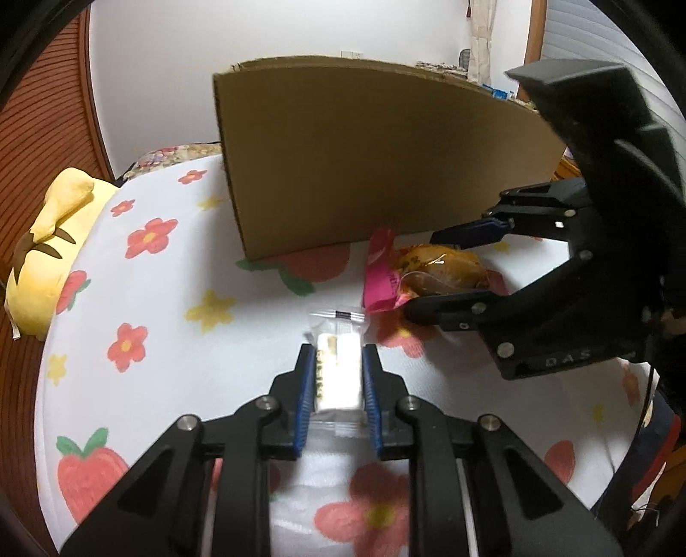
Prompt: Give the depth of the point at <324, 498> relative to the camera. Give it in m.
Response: Estimated at 0.087 m.

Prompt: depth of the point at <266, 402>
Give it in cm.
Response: Looks like 7.6 cm.

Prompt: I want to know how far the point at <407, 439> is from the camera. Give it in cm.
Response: Roughly 6.6 cm from the viewpoint.

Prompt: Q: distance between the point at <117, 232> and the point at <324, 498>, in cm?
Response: It comes to 27.6 cm.

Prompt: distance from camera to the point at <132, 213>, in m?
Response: Its depth is about 0.207 m.

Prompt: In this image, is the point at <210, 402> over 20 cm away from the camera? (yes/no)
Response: no

